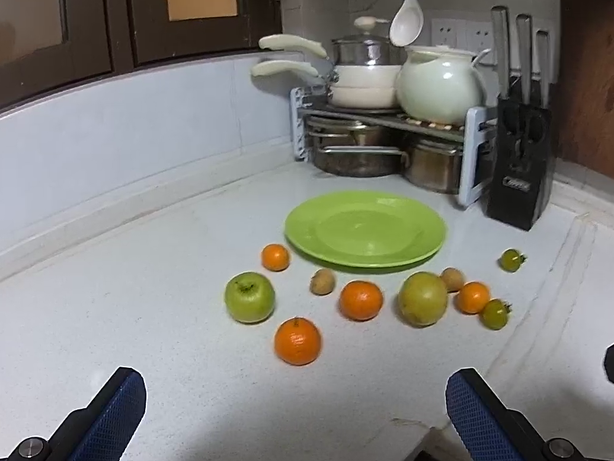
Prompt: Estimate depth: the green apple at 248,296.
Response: 34 centimeters

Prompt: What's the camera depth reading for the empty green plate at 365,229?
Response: 50 centimeters

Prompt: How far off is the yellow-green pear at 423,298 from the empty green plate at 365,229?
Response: 20 centimeters

